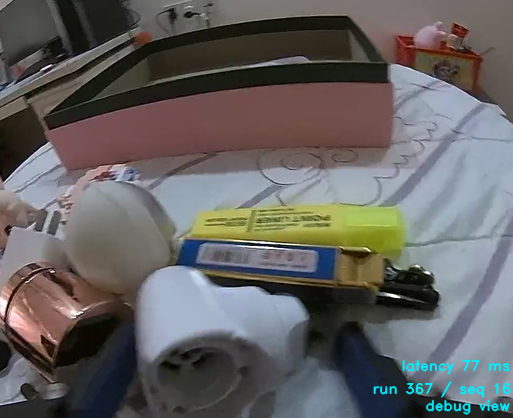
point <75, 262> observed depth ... 10.5 cm
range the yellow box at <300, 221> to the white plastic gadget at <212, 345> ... 7.7 cm
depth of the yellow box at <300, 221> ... 14.2 cm
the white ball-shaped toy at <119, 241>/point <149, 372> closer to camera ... point <149, 372>
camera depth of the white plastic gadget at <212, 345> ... 7.8 cm
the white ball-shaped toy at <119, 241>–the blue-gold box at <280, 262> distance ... 5.6 cm
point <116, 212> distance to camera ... 10.4 cm
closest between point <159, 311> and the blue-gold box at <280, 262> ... point <159, 311>
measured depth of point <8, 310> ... 9.1 cm
